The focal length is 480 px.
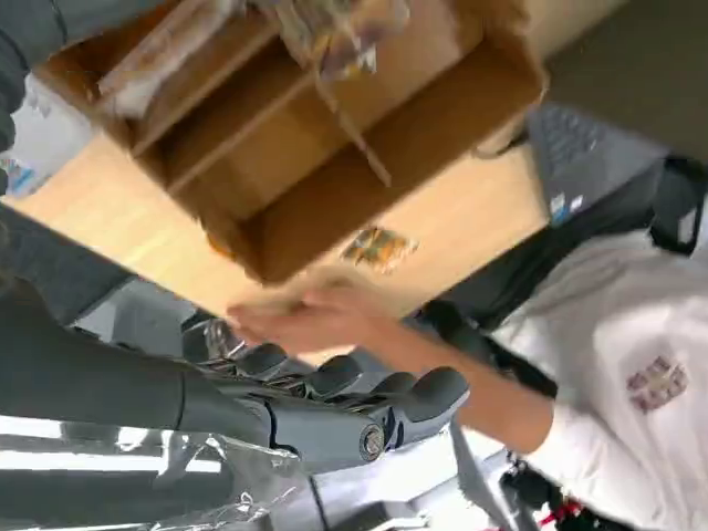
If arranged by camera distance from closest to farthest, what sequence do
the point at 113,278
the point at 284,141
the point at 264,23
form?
the point at 264,23
the point at 284,141
the point at 113,278

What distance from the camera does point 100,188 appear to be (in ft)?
1.139

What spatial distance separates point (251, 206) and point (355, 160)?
7.5 cm

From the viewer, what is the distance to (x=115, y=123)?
236 mm

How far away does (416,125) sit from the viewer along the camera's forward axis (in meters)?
0.284

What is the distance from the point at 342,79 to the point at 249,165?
76 mm

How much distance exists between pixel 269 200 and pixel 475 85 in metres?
0.143

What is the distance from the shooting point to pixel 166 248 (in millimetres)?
417

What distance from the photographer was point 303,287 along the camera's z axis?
1.746ft

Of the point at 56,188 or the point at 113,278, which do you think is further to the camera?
the point at 113,278

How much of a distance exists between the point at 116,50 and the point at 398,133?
0.530ft

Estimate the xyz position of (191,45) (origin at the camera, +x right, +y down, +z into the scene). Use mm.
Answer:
(-81, -110, 234)

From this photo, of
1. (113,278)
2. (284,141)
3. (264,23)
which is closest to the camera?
(264,23)

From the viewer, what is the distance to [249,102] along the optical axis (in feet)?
0.795

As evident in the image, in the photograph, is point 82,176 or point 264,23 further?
point 82,176

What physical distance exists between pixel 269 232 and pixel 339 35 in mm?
123

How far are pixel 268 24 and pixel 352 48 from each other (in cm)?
6.4

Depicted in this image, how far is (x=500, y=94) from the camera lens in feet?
0.875

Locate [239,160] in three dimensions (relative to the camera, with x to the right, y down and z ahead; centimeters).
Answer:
(-7.1, -6.4, 29.0)

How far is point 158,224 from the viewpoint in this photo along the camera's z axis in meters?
0.394

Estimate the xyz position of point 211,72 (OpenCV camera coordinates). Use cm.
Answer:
(-6.9, -9.3, 22.7)

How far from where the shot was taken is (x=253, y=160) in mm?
293

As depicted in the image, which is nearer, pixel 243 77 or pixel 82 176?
pixel 243 77
